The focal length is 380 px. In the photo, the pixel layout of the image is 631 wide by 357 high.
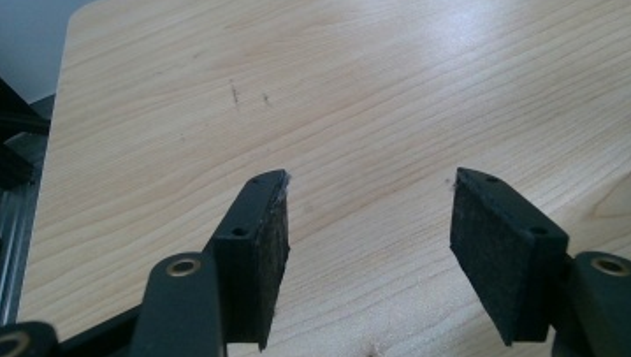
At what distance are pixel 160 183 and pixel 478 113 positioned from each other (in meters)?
0.199

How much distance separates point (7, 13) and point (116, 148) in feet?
4.234

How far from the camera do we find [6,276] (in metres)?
1.083

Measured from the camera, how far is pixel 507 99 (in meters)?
0.218

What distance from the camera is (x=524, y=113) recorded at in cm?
20.9

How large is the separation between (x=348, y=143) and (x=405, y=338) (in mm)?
114

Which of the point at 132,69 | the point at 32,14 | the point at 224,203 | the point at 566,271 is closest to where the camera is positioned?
the point at 566,271

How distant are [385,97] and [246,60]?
125mm

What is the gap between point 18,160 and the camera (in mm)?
1277

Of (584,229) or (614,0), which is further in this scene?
(614,0)

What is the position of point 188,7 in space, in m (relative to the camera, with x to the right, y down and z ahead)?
(-0.127, -0.172, 0.388)

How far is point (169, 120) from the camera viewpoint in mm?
283

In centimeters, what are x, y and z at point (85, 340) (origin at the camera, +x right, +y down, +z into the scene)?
(-3.8, 2.6, 6.3)

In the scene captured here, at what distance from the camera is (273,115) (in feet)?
0.851

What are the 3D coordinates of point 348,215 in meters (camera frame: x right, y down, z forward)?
(0.017, 0.019, 0.198)

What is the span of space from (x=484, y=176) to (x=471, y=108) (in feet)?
0.453

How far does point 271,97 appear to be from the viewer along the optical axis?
271 millimetres

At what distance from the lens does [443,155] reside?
206mm

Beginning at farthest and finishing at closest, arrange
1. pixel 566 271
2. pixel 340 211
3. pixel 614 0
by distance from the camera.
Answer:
pixel 614 0 > pixel 340 211 > pixel 566 271

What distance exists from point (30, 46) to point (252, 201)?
1.542m

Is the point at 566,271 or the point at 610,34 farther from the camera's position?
the point at 610,34

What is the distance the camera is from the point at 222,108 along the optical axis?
0.277 meters

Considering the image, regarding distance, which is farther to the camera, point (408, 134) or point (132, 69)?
point (132, 69)
